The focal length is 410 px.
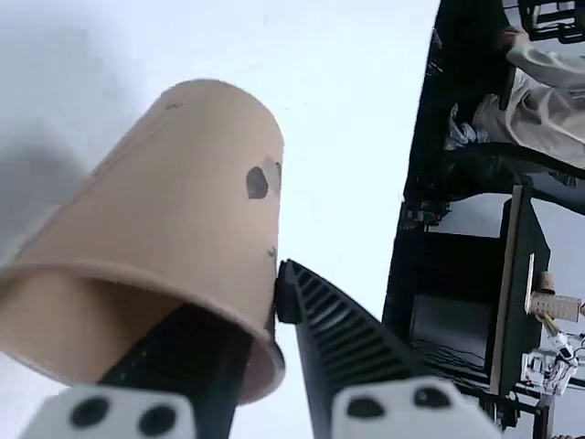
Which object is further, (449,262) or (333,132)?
(449,262)

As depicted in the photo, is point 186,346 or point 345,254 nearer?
point 186,346

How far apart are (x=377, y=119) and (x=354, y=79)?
0.166 ft

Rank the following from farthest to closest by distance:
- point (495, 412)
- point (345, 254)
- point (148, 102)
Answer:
point (495, 412)
point (345, 254)
point (148, 102)

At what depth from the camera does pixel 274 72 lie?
0.25m

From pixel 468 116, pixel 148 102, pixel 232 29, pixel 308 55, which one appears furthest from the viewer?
pixel 468 116

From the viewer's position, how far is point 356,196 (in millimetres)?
344

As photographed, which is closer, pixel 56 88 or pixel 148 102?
pixel 56 88

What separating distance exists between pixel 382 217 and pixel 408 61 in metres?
0.16

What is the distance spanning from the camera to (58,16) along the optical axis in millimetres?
154

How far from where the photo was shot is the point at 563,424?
1419 millimetres

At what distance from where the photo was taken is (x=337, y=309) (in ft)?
0.35

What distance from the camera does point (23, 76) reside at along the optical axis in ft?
0.48

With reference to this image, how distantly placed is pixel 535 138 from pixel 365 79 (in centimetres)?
95.2

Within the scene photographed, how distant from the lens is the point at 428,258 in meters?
1.38

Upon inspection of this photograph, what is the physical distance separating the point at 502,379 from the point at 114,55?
104.1 centimetres

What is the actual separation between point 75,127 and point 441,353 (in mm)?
1526

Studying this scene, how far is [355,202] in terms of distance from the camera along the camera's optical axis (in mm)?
343

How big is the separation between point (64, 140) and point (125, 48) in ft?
0.16

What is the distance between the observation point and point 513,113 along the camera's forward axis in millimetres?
1143

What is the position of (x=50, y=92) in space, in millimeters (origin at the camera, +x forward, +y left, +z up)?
(154, 94, 47)

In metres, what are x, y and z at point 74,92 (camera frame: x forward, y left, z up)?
(0.161, 0.089, 0.049)

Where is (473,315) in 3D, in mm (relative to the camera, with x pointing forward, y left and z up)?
(1414, -588, -325)
